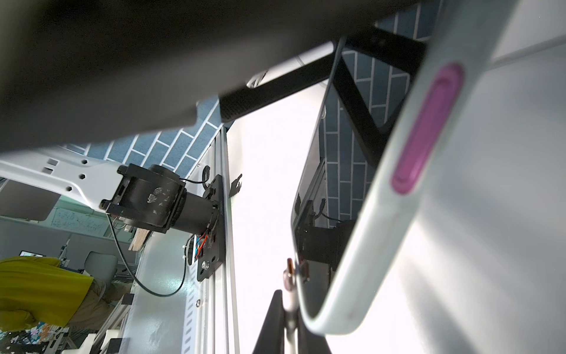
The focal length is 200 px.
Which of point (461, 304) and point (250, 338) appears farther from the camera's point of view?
point (250, 338)

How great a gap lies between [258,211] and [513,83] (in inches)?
10.20

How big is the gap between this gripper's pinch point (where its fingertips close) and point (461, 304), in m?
0.10

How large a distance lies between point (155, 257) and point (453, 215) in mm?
684

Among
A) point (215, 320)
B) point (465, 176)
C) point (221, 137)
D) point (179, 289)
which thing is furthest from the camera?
point (221, 137)

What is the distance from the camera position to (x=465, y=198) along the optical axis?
0.12m

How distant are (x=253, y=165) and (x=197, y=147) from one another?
0.33 meters

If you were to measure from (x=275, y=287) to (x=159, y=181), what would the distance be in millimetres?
215

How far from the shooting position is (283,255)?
21.6cm

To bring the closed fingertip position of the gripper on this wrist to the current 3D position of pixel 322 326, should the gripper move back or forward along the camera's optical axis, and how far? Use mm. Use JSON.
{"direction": "back", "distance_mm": 45}

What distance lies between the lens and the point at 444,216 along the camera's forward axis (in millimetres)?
126

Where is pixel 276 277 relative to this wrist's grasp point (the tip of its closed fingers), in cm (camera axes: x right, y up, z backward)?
(-1.0, -4.2, -11.6)

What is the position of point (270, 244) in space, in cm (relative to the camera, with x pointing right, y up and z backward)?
(-1.9, -6.8, -24.0)

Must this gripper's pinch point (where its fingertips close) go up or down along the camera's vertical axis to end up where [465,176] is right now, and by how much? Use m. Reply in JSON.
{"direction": "up", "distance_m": 0.055}

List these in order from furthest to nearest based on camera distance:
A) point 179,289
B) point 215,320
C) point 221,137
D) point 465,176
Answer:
point 221,137 > point 179,289 > point 215,320 > point 465,176

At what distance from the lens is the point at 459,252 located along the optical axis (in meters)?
0.12

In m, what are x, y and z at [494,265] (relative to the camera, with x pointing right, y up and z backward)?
(0.108, -0.039, -0.103)

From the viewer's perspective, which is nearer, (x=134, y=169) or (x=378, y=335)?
(x=378, y=335)

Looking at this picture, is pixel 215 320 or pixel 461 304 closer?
pixel 461 304

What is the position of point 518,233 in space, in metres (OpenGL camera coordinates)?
(0.119, -0.023, -0.101)

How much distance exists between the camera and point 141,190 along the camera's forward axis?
0.27 m

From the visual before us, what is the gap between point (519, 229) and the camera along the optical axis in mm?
101

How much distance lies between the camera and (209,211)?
350 millimetres

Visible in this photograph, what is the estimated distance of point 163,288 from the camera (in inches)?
17.11

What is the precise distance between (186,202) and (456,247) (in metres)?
0.34

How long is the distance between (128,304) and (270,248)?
60.1 centimetres

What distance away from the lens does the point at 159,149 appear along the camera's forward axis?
574 mm
